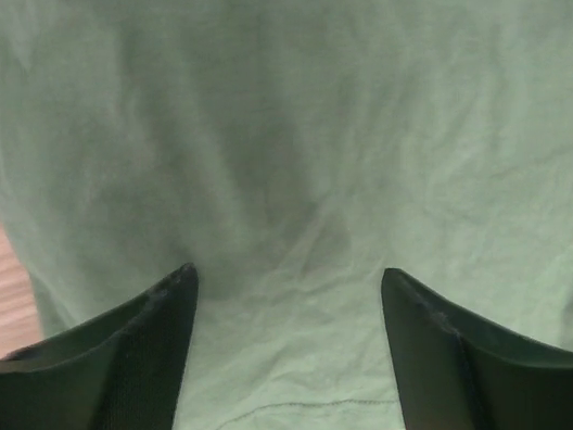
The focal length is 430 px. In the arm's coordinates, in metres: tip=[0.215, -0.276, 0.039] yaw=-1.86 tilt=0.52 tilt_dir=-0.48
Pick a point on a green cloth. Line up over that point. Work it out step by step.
Green cloth: pixel (293, 128)
Spot straight below the gripper: (286, 242)
Error right in the picture ≈ 0.003 m
Error up in the picture ≈ 0.047 m
Picture right, in the arm's axes = (cos(yaw), sin(yaw)) = (cos(-1.86), sin(-1.86)) = (-0.285, -0.958)
Picture up, in the arm's axes = (-sin(yaw), cos(yaw)) = (0.958, -0.285)
Move = error right × picture right + error up × picture up = 0.003 × (-0.285, -0.958) + 0.047 × (0.958, -0.285) = (0.044, -0.016) m
New position = tip + move = (0.215, -0.276) + (0.044, -0.016) = (0.259, -0.292) m
Length of the move = √(0.044² + (-0.016)²) = 0.047 m
Lined up to begin with (within 0.02 m)? 0.047 ≥ 0.02, so no
